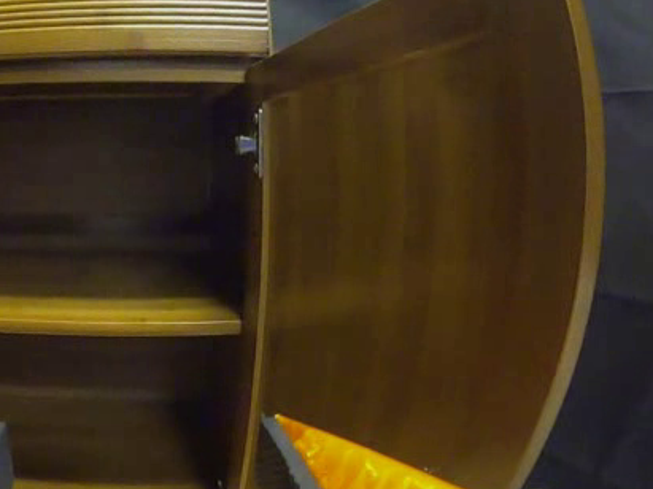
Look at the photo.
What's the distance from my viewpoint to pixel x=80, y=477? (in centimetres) 53.5 centimetres
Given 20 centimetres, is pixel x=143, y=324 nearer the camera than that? no
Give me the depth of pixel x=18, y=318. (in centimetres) 36.4 centimetres
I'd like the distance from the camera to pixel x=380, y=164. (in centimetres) 24.6 centimetres
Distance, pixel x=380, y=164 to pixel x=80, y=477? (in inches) 22.6 inches
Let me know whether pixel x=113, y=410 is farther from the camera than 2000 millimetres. no
